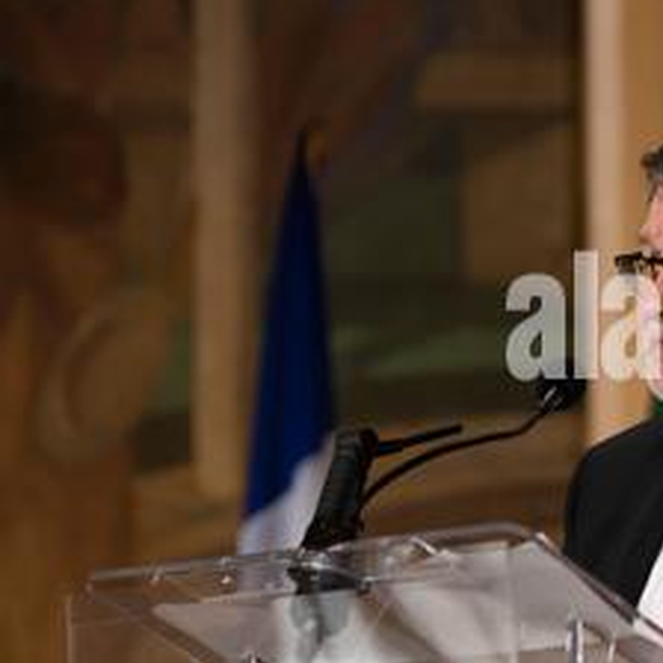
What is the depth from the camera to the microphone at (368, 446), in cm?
554.7
